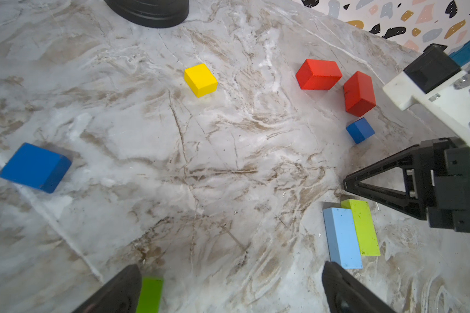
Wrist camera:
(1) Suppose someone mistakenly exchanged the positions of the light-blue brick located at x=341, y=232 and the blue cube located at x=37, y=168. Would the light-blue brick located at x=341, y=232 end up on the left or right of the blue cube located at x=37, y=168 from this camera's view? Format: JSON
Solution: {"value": "left"}
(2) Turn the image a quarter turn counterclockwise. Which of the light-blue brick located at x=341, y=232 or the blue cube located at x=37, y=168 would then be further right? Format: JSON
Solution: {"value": "the light-blue brick"}
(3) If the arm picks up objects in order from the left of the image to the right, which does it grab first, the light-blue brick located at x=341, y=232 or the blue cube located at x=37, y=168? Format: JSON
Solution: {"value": "the blue cube"}
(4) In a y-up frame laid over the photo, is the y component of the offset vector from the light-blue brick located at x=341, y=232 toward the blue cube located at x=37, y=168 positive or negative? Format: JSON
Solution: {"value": "positive"}
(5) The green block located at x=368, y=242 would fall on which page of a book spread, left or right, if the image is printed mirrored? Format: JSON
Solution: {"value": "left"}
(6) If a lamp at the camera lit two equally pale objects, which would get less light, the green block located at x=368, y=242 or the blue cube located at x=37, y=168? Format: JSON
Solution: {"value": "the green block"}
